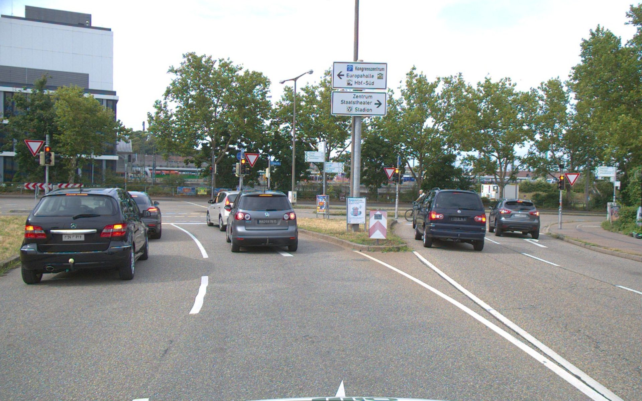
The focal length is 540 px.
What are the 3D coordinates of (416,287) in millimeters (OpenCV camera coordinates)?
(1543, 1473, 9268)

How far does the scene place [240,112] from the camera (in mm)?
49951

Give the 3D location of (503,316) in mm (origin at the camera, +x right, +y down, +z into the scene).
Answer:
(2321, 1500, 7092)

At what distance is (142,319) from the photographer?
22.4 feet

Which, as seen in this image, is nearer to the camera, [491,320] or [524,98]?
[491,320]

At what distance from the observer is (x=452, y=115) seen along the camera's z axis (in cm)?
5971

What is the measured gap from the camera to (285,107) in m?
56.5

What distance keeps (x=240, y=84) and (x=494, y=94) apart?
33.5 metres

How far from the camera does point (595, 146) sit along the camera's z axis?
6763cm

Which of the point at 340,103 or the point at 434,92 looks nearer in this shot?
the point at 340,103

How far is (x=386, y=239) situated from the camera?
50.3 feet

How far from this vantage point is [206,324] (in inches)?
252

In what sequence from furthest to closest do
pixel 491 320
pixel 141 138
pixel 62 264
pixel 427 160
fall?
pixel 427 160 > pixel 141 138 > pixel 62 264 > pixel 491 320

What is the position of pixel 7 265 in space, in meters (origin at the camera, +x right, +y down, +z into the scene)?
(-6.43, 1.31, 10.90)

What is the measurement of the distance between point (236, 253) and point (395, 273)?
15.7 ft

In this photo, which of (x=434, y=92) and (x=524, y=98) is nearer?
(x=434, y=92)

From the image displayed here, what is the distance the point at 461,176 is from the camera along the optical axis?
218 feet

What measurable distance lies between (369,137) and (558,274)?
162ft

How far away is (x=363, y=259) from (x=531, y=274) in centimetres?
375

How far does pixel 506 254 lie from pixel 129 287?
1051 centimetres

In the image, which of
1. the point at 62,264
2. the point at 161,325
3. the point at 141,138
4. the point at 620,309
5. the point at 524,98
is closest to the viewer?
the point at 161,325

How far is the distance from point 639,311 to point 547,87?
2658 inches

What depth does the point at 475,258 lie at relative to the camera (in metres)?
14.0
